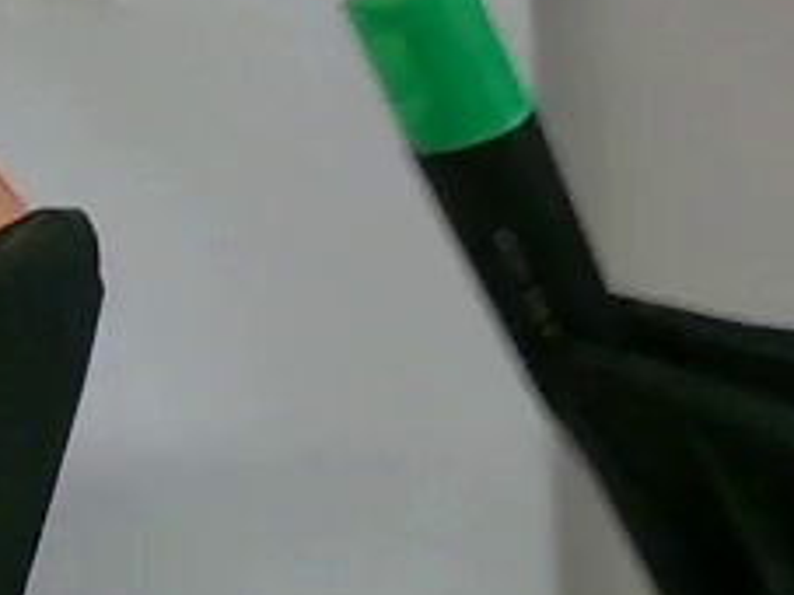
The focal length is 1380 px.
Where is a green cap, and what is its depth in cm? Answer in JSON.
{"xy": [428, 33], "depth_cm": 23.4}
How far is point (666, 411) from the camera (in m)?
0.26
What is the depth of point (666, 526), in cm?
27.5
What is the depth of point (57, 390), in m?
0.14
